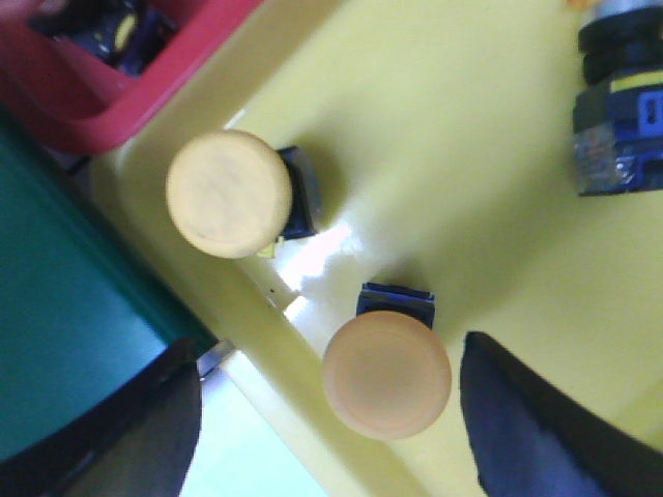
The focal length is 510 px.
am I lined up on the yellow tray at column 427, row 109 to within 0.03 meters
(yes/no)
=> No.
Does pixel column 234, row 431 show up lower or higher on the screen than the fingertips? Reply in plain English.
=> Pixel column 234, row 431 is lower in the shot.
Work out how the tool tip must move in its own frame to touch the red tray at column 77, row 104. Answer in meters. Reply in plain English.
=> In the gripper frame, the offset from the fingertips to the red tray at column 77, row 104 is 0.112 meters left, 0.047 meters up and 0.128 meters forward.
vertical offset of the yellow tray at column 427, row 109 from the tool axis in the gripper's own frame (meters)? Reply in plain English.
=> In the gripper's own frame, the vertical correction needed to align with the yellow tray at column 427, row 109 is 0.045 meters up.
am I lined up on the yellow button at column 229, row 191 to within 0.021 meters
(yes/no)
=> No.
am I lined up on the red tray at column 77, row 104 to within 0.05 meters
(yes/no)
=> No.
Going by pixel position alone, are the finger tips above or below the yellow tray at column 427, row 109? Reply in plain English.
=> In the photo, the finger tips are below the yellow tray at column 427, row 109.
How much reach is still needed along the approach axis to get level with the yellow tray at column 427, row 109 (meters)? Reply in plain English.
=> Projected onto the approach axis, the distance from the fingertips to the yellow tray at column 427, row 109 comes to 0.124 meters.
